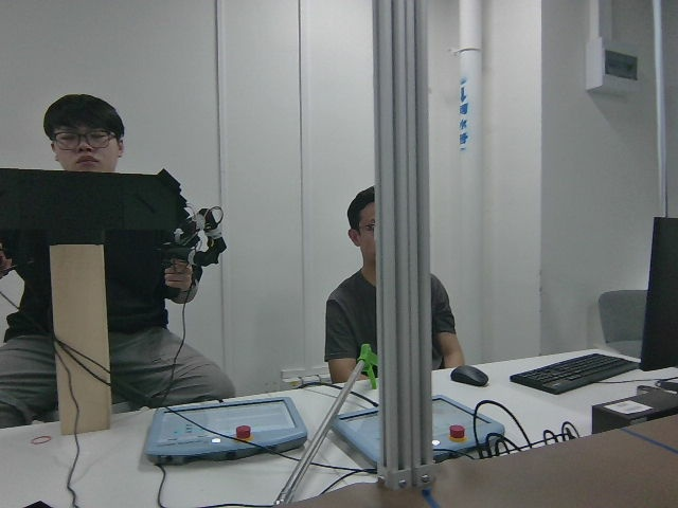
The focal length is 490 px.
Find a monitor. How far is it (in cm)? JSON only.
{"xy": [660, 330], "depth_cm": 98.7}
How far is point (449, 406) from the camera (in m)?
1.084
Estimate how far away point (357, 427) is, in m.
0.980
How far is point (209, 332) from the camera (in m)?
2.433
